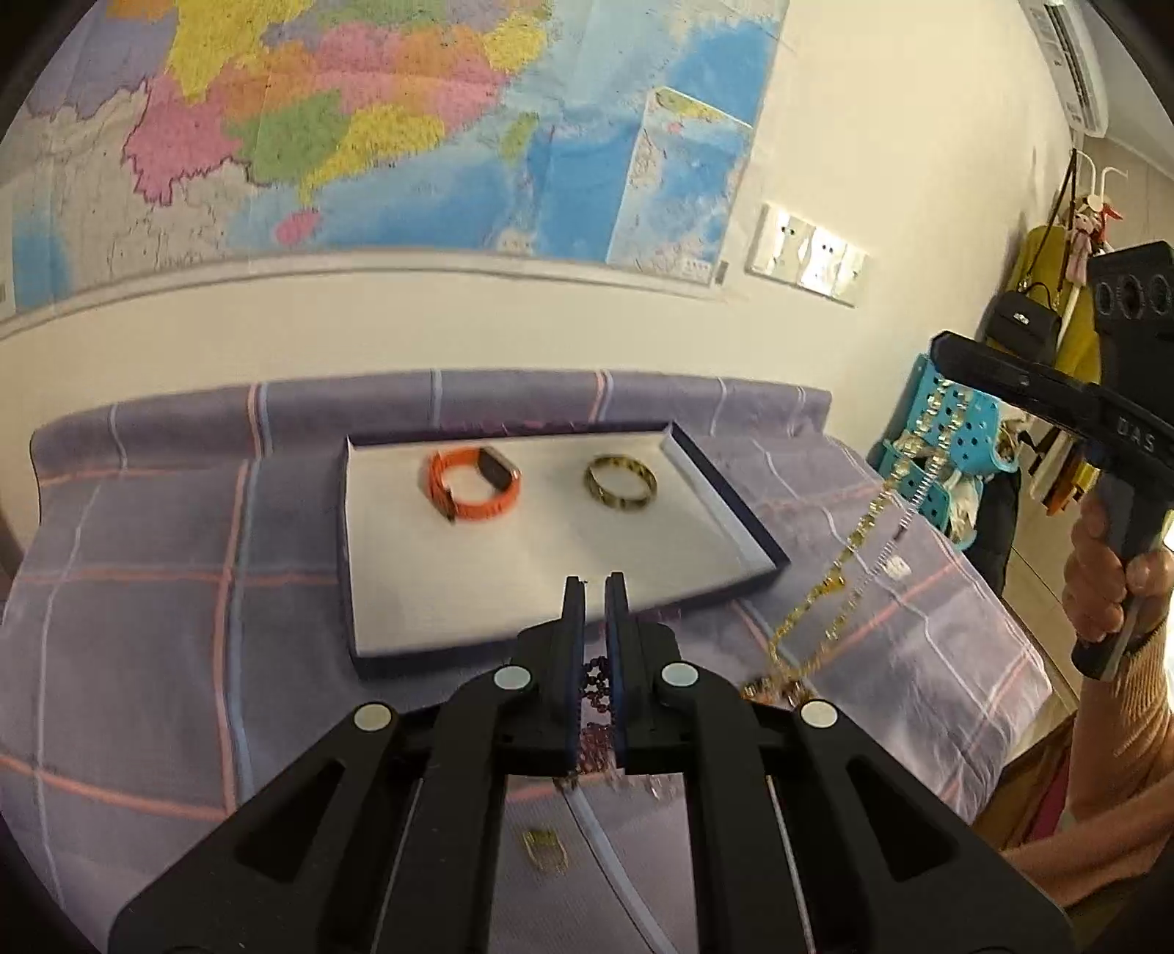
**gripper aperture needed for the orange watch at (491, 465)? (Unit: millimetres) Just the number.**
67

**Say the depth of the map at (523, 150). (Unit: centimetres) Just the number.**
29.5

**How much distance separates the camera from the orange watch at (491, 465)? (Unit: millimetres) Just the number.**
335

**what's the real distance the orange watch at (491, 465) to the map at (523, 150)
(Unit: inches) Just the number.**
10.2

